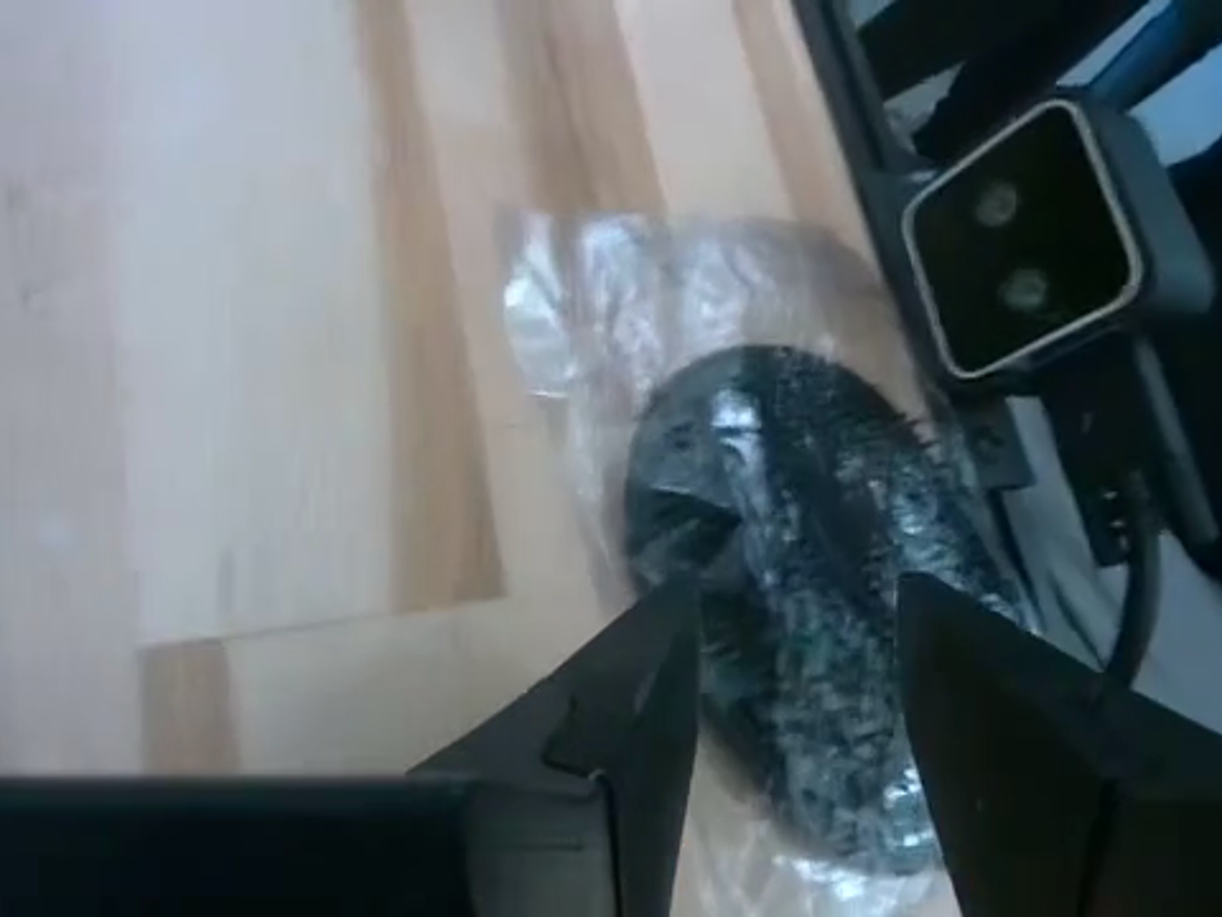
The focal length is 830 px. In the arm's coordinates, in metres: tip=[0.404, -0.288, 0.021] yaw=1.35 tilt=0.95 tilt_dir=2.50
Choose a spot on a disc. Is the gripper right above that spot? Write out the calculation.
Disc: at (805, 574)
Where the gripper would land: (734, 648)
Error right in the picture ≈ 0.011 m
Error up in the picture ≈ 0.013 m
Picture right, in the arm's axes = (cos(yaw), sin(yaw)) = (cos(1.35), sin(1.35)) = (0.219, 0.976)
Picture up, in the arm's axes = (-sin(yaw), cos(yaw)) = (-0.976, 0.219)
Move = error right × picture right + error up × picture up = 0.011 × (0.219, 0.976) + 0.013 × (-0.976, 0.219) = (-0.010, 0.014) m
New position = tip + move = (0.404, -0.288) + (-0.010, 0.014) = (0.394, -0.274) m
Length of the move = √((-0.010)² + 0.014²) = 0.017 m
Lined up (within 0.02 m)? 0.017 < 0.02, so yes
